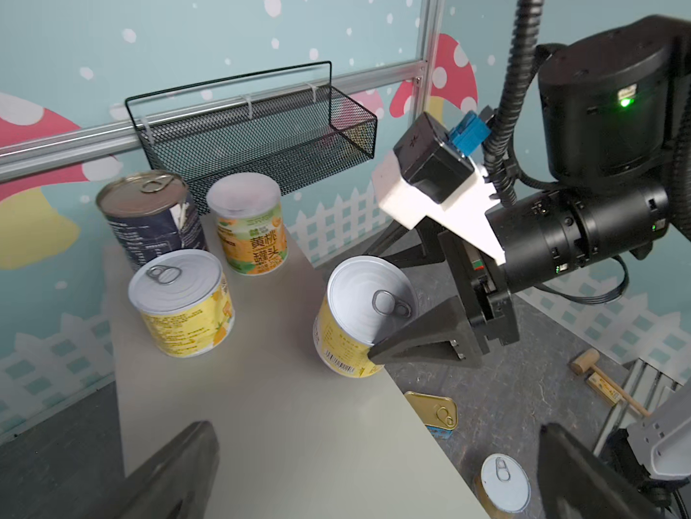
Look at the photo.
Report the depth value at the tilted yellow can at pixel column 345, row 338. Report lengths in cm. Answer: It's roughly 23.9 centimeters from the lens.
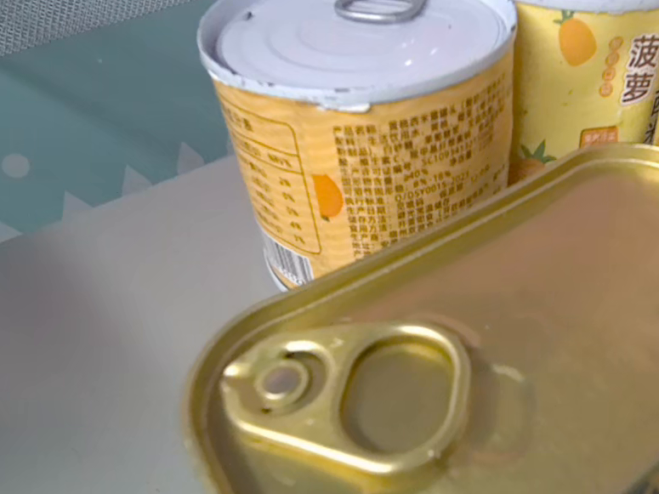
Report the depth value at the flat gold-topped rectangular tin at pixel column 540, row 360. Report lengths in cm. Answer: It's roughly 7.7 centimeters from the lens.
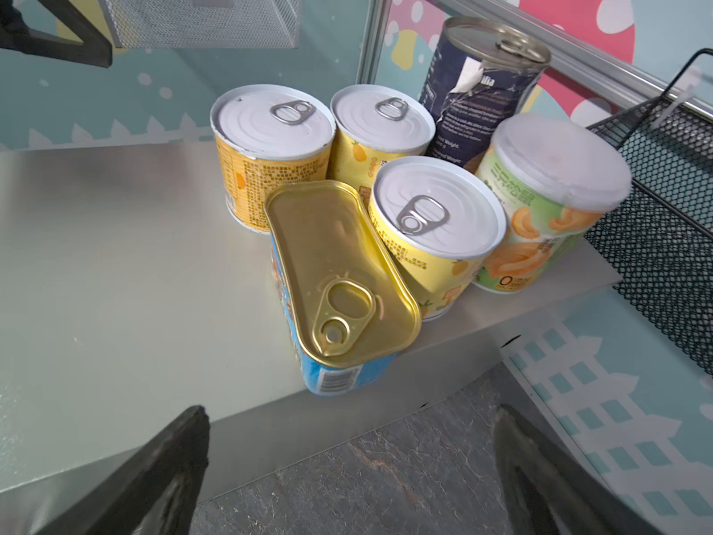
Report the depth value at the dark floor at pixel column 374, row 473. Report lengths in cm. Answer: It's roughly 45.0 centimeters from the lens.
